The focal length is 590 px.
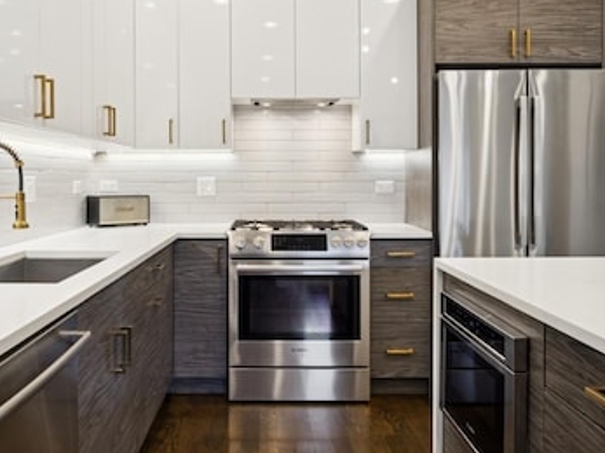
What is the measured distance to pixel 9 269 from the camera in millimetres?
2135

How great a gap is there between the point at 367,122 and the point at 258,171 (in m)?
0.77

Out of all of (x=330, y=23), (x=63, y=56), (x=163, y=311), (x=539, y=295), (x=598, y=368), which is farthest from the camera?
(x=330, y=23)

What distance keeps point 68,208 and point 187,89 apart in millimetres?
959

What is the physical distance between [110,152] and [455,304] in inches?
97.1

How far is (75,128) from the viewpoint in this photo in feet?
7.66

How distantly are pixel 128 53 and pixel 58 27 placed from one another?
1019mm

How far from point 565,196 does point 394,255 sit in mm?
912

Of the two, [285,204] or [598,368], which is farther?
[285,204]

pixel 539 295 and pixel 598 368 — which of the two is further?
pixel 539 295

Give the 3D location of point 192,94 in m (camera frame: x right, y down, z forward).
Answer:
(-0.65, -0.78, 3.38)

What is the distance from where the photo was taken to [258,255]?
315 centimetres

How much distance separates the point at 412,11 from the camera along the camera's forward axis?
134 inches

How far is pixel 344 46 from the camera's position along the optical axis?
11.2ft

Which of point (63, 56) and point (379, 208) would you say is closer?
point (63, 56)

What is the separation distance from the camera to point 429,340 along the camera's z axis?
3322 mm

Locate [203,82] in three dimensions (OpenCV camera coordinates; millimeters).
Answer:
(-586, -847, 3380)

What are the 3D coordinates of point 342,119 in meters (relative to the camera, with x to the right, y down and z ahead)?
(0.25, -0.69, 3.76)

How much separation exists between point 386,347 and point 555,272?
5.11ft

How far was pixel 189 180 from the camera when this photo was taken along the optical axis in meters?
3.71

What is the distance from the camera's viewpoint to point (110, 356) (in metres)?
1.88

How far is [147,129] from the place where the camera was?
10.9ft

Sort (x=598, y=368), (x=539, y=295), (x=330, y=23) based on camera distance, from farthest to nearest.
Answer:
(x=330, y=23) → (x=539, y=295) → (x=598, y=368)
